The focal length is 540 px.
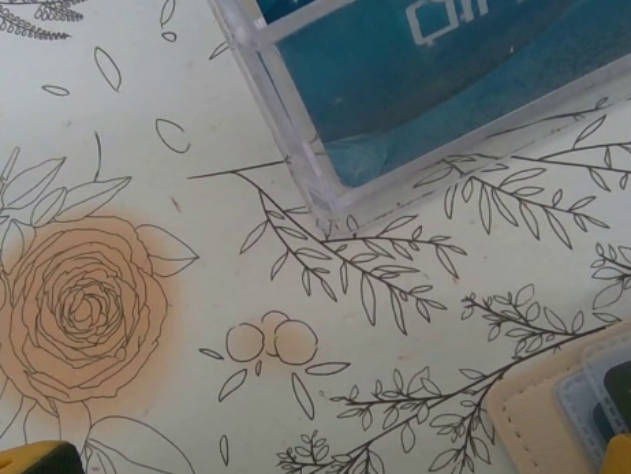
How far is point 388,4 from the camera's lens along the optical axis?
8.4 centimetres

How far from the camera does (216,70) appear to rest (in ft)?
0.414

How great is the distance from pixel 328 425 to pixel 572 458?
0.046 meters

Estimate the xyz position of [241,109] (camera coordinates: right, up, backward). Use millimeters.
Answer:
(-17, 28, -123)

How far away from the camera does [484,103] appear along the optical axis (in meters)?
0.102

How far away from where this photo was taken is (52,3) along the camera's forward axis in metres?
0.137

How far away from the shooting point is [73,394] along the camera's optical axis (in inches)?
4.51

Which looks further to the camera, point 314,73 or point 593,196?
point 593,196

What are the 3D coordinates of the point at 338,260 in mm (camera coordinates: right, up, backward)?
(5, -5, -112)

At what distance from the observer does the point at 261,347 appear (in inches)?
4.35

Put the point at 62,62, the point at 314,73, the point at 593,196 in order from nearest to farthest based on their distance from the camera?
the point at 314,73, the point at 593,196, the point at 62,62

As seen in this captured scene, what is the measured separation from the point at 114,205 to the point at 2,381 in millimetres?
46

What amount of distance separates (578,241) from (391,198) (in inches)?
1.51

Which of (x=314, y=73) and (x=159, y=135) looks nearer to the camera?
(x=314, y=73)

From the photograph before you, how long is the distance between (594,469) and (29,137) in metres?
0.141

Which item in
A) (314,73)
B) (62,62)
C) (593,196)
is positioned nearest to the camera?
(314,73)

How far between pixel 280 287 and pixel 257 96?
0.139ft

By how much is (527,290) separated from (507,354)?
0.044 feet

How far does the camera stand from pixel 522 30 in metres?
0.095

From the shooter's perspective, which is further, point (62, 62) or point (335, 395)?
point (62, 62)

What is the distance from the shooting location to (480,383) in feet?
0.336

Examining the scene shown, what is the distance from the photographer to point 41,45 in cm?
13.5

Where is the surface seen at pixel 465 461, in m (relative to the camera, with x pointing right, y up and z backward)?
(0.029, -0.043, -0.100)
